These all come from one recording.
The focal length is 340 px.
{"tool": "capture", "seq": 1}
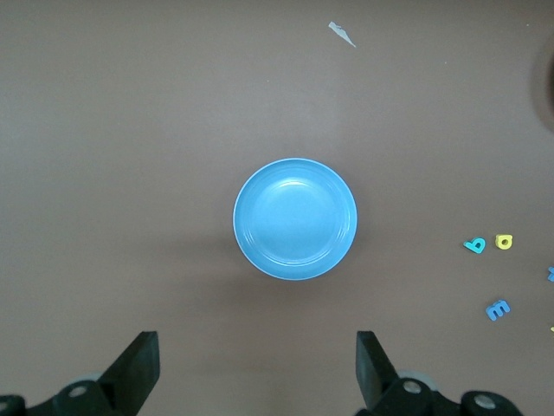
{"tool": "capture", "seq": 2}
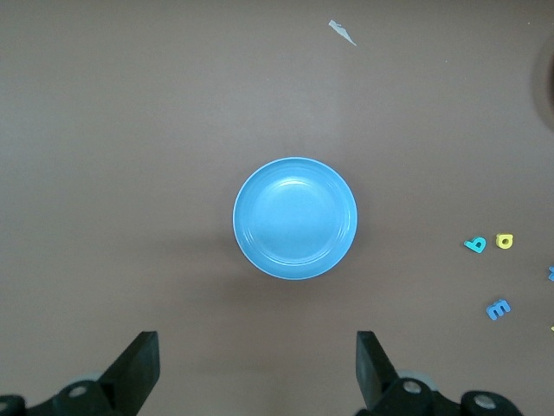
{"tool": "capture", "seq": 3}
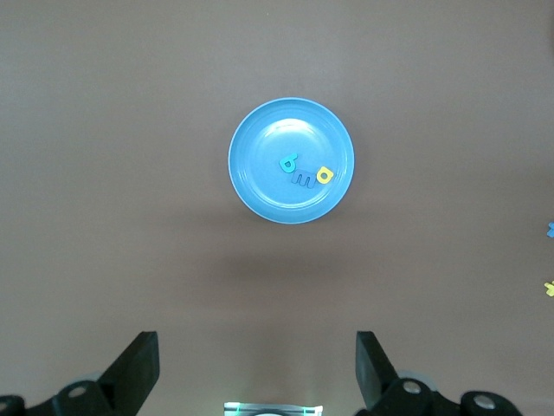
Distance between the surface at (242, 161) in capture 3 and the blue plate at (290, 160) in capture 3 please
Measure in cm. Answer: about 7.8 cm
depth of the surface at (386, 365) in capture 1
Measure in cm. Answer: about 11.8 cm
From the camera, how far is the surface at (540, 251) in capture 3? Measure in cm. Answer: about 57.9 cm
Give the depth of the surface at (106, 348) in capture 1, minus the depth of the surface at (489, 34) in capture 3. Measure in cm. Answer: 7.9 cm
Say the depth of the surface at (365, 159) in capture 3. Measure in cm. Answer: about 54.7 cm
